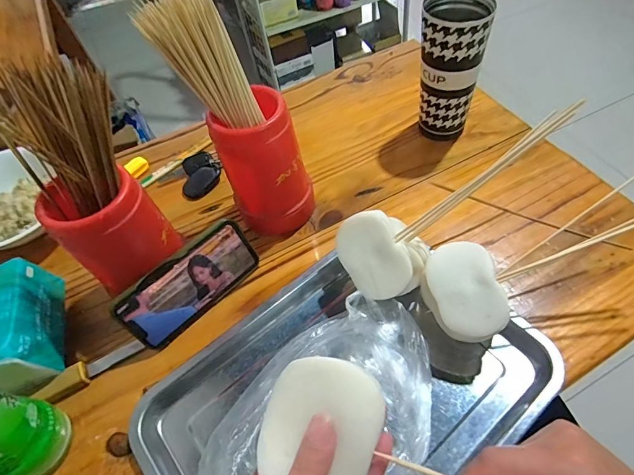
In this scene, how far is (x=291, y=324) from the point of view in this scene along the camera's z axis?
423mm

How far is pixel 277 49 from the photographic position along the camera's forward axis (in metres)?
1.47

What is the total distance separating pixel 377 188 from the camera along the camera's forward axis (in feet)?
1.71

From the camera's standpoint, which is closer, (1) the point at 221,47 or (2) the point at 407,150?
(1) the point at 221,47

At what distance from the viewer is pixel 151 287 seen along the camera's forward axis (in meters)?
0.40

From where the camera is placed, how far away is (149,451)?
0.35 meters

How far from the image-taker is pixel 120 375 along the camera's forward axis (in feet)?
1.37

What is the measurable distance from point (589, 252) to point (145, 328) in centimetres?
49.0

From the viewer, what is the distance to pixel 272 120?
399 mm

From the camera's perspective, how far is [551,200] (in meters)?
0.47

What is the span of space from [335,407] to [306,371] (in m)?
0.03

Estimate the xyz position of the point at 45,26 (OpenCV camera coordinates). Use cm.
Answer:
(-55.7, -43.5, 88.5)

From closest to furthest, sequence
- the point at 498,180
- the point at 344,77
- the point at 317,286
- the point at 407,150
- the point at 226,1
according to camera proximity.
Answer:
the point at 317,286, the point at 498,180, the point at 407,150, the point at 344,77, the point at 226,1

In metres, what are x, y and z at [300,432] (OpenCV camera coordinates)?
(-0.008, 0.107, 0.212)

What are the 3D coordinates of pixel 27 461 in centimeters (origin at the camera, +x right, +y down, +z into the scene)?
(-23.8, 18.6, 33.9)

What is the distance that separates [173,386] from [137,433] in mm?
47

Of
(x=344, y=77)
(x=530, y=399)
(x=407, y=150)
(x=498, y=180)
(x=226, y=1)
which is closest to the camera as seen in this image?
(x=530, y=399)

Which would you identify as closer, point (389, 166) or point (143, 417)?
point (143, 417)

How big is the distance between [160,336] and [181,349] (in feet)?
0.08

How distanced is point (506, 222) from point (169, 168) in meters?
0.46

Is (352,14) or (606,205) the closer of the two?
(606,205)

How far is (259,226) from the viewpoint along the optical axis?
0.48 meters

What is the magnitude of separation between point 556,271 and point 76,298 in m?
0.56
